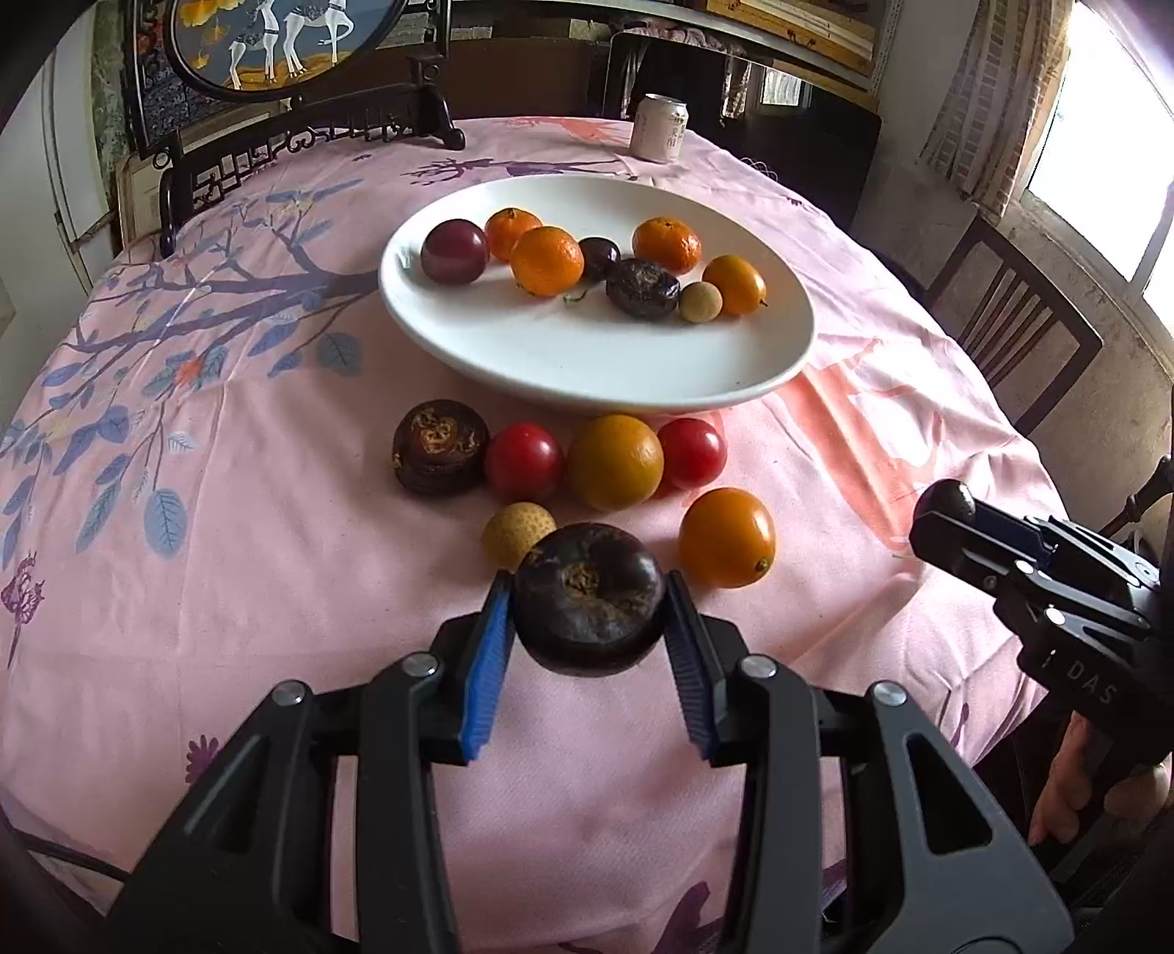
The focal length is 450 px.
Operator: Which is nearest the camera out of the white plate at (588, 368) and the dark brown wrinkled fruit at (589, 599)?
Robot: the dark brown wrinkled fruit
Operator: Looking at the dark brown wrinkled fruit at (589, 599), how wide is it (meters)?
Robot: Somewhere near 0.036 m.
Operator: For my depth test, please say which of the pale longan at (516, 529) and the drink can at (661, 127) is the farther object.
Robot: The drink can sits farther back.
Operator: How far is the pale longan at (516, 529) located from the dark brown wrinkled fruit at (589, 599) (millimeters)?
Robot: approx 47 mm
